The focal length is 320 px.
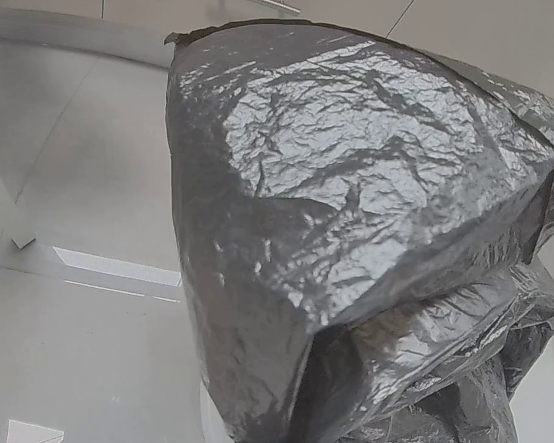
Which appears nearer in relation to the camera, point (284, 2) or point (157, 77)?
point (284, 2)

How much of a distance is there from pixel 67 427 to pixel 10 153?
1.317 feet

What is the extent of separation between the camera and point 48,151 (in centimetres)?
42.1

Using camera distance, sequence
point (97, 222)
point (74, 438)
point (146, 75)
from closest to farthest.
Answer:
point (74, 438) → point (97, 222) → point (146, 75)

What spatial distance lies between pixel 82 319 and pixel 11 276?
112 millimetres

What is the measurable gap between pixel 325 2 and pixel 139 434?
0.651 meters

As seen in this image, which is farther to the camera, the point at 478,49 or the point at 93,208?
the point at 478,49

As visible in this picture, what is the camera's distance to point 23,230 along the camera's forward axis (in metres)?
0.323

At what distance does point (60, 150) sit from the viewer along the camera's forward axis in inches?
16.95

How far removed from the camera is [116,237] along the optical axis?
15.76 inches

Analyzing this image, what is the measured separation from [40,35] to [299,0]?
51.3 centimetres

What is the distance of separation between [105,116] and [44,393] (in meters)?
0.435

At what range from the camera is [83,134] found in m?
0.461

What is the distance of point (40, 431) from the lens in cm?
24.5

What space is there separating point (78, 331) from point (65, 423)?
0.108 m

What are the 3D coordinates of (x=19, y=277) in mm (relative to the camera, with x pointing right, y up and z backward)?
(-322, -60, -321)

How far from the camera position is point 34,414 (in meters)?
0.252

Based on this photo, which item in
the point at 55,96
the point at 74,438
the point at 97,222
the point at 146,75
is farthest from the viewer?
the point at 146,75

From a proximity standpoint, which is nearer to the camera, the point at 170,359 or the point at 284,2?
the point at 170,359

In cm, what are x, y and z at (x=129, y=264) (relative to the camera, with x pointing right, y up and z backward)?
(-19.4, -5.3, -38.9)

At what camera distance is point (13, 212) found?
293mm

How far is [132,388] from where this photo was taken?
31.3cm

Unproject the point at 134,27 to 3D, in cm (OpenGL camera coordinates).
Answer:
(-24.1, 34.2, -48.2)
